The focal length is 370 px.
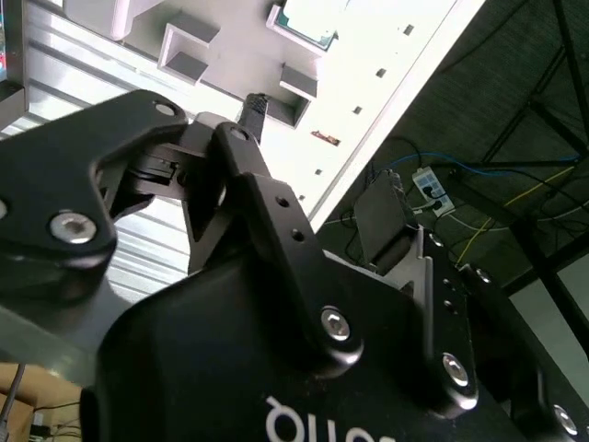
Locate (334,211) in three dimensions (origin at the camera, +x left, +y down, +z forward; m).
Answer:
(-0.169, -0.034, 1.474)

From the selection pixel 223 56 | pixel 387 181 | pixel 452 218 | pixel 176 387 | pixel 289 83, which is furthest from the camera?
pixel 452 218

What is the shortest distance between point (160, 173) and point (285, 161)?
0.30 metres

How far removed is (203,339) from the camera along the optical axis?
6.3 cm

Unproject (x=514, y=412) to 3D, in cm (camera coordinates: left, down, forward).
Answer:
(-5.6, 4.9, 9.1)

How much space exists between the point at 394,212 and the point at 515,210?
58.98 inches

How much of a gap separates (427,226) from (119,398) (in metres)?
1.53

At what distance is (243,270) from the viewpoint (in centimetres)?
8.0

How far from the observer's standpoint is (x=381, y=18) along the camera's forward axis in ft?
0.98

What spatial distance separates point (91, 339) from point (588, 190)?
1.68 m

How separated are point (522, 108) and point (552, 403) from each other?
1311 millimetres

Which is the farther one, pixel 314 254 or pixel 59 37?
pixel 59 37

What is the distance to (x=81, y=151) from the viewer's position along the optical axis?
76mm

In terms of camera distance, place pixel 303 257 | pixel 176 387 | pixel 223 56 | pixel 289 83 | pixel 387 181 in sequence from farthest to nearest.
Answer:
pixel 223 56
pixel 289 83
pixel 387 181
pixel 303 257
pixel 176 387

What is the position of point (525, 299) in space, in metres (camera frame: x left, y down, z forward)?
(-1.032, 0.353, 1.596)

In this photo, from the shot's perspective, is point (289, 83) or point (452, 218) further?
point (452, 218)

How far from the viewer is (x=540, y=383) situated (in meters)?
0.09

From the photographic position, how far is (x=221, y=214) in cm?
10.1

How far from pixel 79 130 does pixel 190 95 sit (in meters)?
0.29

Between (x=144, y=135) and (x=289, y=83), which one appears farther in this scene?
(x=289, y=83)

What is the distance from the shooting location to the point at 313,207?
1.426ft

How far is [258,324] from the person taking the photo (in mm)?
71

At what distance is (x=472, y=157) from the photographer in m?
1.26
